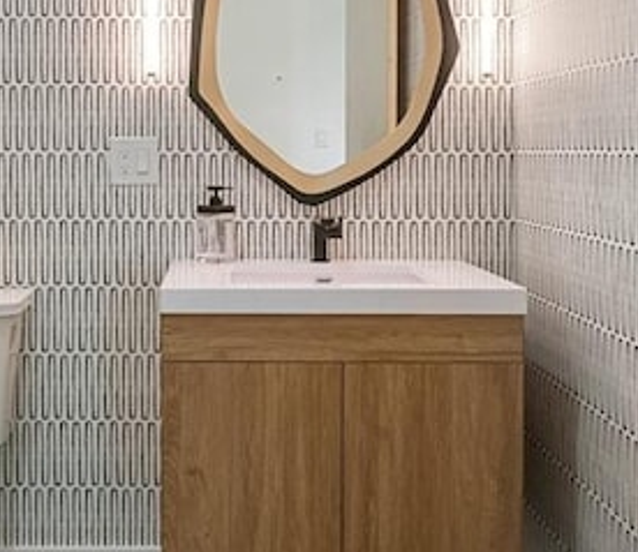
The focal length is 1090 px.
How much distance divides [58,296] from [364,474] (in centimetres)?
94

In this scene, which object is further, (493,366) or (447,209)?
(447,209)

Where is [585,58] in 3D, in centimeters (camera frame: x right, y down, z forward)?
(54, -45, 227)

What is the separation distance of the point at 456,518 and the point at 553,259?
2.04ft

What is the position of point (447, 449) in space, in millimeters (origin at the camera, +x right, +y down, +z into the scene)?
(254, 345, 2301)

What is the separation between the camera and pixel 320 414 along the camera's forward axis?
2267mm

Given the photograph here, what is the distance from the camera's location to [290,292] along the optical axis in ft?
7.31

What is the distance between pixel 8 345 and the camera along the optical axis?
2536mm

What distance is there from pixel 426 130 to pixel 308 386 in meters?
0.85

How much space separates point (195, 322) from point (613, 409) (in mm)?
824

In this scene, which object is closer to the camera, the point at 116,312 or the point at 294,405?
the point at 294,405

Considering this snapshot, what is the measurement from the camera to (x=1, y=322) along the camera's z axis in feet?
8.19

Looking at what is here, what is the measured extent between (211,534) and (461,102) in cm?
124

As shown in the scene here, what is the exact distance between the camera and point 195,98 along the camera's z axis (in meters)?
2.69

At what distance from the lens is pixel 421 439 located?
2.29m

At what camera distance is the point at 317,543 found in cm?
230

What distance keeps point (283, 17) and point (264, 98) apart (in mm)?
206

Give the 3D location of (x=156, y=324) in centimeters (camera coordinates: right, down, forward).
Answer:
(-42, 12, 278)

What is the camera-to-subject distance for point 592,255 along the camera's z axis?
2279mm

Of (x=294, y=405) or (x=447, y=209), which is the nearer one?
(x=294, y=405)

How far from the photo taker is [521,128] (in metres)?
2.76
